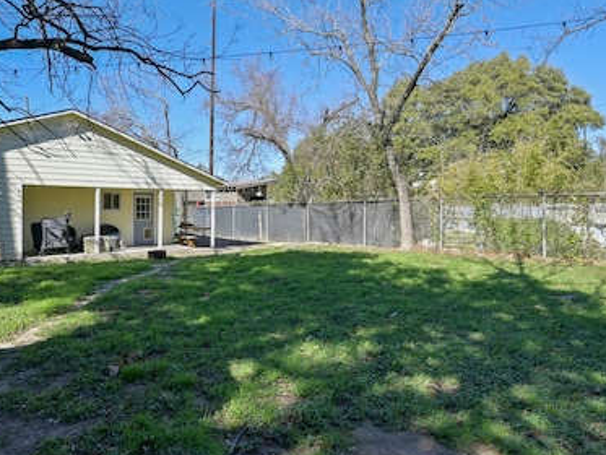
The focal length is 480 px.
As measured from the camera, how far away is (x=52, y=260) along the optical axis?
40.3ft

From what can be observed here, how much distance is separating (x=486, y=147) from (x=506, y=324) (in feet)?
95.2

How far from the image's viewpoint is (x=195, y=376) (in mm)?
3968

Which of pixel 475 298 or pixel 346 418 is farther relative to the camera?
pixel 475 298

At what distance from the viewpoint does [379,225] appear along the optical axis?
15.9 metres

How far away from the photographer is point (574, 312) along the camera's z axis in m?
6.16

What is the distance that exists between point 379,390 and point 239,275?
601 centimetres

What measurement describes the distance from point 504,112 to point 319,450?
113ft

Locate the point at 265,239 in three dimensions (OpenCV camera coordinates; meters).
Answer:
(-1.62, 0.50, 20.60)

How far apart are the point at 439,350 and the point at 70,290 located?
5950 mm

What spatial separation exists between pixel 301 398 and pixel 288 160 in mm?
19125

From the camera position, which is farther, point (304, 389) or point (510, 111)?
point (510, 111)

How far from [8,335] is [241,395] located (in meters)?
3.29

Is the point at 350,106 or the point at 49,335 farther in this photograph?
the point at 350,106

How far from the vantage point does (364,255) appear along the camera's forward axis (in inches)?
496

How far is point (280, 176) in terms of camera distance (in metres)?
23.8

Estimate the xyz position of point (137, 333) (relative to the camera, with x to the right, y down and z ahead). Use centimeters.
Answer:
(-180, 115, 522)

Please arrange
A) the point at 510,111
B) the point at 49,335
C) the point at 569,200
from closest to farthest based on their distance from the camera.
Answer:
1. the point at 49,335
2. the point at 569,200
3. the point at 510,111

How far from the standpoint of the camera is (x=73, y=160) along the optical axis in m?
13.2

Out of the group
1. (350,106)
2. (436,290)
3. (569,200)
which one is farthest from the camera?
(350,106)

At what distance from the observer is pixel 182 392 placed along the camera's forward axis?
3.67 metres

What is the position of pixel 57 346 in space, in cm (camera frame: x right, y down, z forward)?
(-246, 119, 478)

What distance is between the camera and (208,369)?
4.16 meters
